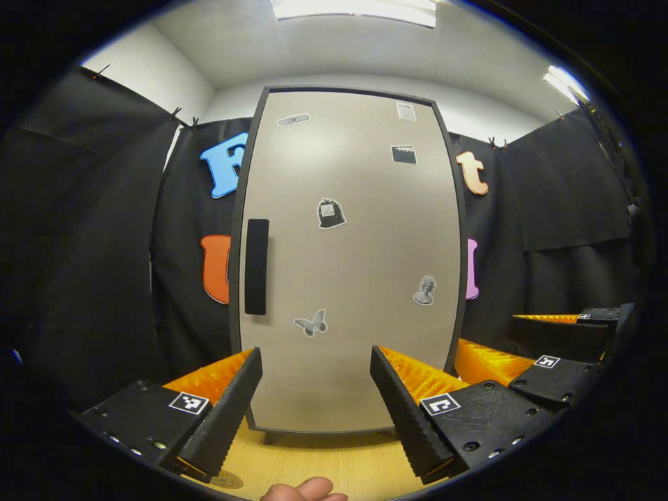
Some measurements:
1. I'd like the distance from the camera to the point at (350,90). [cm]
~34.0 centimeters.
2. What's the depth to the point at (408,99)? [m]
~0.349 meters.
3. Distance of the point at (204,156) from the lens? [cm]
~77.9 centimeters.
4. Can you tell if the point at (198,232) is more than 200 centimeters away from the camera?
No.
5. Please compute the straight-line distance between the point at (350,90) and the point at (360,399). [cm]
~65.2 centimeters.
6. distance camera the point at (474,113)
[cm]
~100.7 centimeters.
